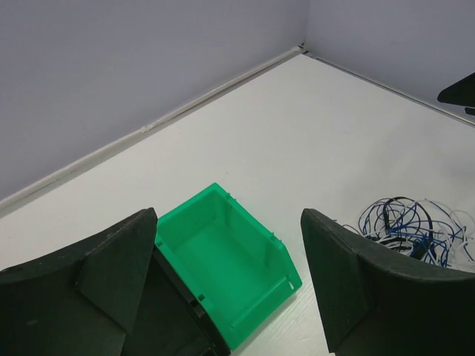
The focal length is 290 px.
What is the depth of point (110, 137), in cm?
60.4
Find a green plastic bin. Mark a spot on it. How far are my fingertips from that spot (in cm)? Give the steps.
Where the fingertips would meet: at (228, 213), depth ≈ 14.9 cm
Green plastic bin: at (236, 267), depth ≈ 42.0 cm
Forward = object depth − fingertip depth = 42.0 − 14.9 = 27.1 cm
Right of the fingertips ≈ 0.1 cm
Down from the fingertips ≈ 10.7 cm
Total distance = √(forward² + right² + down²) = √(27.1² + 0.1² + 10.7²) = 29.1 cm
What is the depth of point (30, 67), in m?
0.43
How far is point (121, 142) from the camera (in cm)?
61.0
